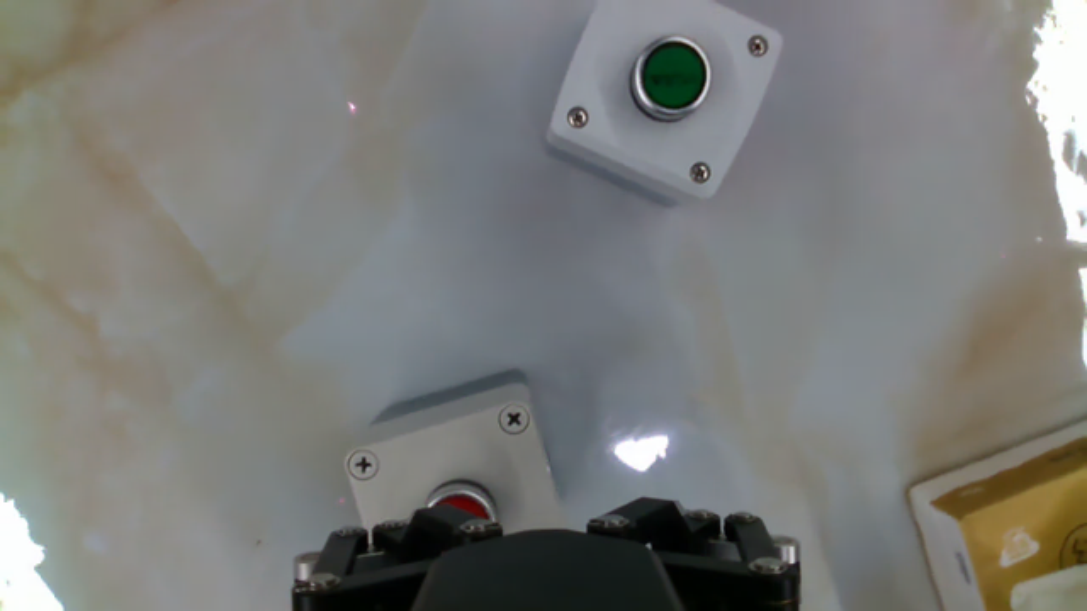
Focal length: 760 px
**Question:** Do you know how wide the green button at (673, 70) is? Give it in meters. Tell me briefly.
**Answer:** The estimated width of the green button at (673, 70) is 0.024 m.

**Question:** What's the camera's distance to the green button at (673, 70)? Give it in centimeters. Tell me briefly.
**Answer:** The camera is separated from the green button at (673, 70) by 28.6 cm.

